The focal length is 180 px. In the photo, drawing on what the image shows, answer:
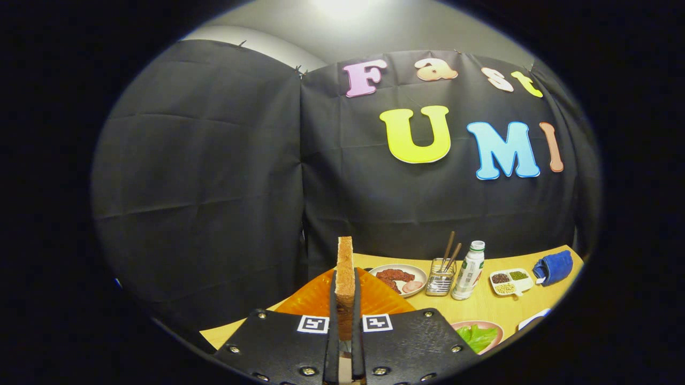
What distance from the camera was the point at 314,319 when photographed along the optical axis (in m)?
0.063

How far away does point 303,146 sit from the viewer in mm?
933

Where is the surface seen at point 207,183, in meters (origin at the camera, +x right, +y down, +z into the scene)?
(-0.536, -0.072, 0.511)

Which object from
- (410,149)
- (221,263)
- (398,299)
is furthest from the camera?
(410,149)

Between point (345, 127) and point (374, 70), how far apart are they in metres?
0.479

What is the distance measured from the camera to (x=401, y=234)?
0.726m

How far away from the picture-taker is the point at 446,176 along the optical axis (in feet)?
2.111

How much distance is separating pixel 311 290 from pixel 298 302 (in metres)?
0.019

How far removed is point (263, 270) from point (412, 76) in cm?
134.5

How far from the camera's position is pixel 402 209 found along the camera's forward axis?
2.367 ft

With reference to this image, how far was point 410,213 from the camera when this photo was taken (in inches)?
27.86

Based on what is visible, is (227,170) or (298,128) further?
(298,128)

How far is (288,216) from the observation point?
844mm

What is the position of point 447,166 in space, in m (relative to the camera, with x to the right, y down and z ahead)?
(0.417, -0.161, 0.638)

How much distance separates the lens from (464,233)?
61.2cm

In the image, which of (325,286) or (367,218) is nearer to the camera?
(325,286)

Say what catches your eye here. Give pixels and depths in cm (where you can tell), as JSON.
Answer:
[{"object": "greens", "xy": [476, 337]}, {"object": "ribbed orange plate", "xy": [310, 299], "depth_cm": 9.1}, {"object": "wooden desk", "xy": [481, 307]}]

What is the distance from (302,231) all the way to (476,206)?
873 mm
